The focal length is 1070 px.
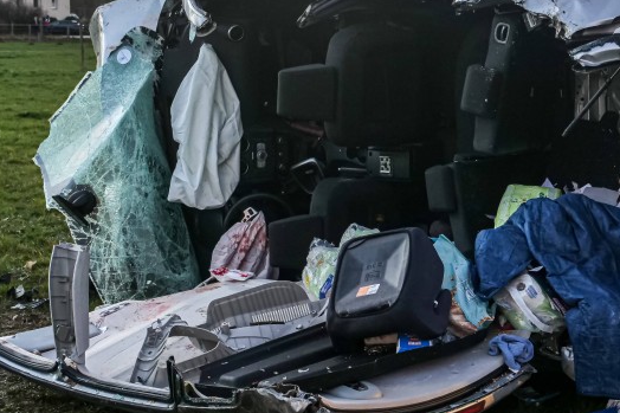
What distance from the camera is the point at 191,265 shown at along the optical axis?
5669 mm

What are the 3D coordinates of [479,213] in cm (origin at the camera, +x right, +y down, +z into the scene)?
(74, 3, 462)

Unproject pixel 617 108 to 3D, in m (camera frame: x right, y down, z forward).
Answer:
(1.32, -0.42, 4.50)

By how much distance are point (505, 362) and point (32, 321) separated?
9.04ft

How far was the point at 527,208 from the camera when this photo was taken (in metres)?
4.11

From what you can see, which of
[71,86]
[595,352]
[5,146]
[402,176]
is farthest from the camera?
[71,86]

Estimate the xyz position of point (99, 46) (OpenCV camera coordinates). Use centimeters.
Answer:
(-110, -84, 570)

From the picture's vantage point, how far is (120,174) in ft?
17.8

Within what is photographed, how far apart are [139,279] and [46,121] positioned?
29.6 ft

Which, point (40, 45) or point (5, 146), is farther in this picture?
point (40, 45)

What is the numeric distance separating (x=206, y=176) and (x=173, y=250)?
43cm

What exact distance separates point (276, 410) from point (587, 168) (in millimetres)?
2101

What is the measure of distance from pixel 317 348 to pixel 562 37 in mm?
1439

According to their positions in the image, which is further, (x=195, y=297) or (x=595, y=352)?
(x=195, y=297)

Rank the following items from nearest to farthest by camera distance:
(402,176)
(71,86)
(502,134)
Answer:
(502,134) → (402,176) → (71,86)

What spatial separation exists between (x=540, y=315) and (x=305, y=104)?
1.65 m

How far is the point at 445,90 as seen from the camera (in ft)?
16.8

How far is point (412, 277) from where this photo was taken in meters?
3.75

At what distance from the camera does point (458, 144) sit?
4.71m

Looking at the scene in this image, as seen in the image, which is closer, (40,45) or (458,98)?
(458,98)

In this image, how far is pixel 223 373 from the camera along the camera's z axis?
3.83 m

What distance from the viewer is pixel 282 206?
5.73 m

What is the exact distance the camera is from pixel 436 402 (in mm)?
3483
